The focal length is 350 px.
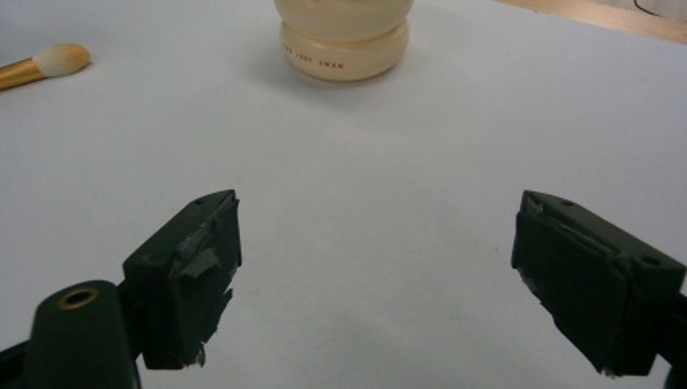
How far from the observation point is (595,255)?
6.8 cm

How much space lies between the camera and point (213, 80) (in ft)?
0.911

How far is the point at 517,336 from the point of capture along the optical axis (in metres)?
0.159

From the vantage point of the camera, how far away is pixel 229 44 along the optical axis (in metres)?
0.308

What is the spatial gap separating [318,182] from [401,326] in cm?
9.5

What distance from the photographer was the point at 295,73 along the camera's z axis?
280 millimetres

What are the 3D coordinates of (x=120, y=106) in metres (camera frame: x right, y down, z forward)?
(-0.166, -0.066, 0.262)

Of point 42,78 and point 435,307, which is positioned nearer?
point 435,307

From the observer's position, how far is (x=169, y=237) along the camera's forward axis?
0.072 m

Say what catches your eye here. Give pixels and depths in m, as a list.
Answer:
- round cream-coloured ceramic jar [344,36]: 0.235 m

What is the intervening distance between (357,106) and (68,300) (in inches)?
8.57

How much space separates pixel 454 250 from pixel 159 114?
223 millimetres

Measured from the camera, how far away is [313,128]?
0.793ft

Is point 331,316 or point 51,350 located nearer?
point 51,350

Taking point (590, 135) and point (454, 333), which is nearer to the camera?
point (454, 333)

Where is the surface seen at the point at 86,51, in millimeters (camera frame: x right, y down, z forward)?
(-211, -118, 288)

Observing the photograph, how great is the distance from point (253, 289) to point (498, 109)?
202 millimetres

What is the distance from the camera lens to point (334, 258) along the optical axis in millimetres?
184
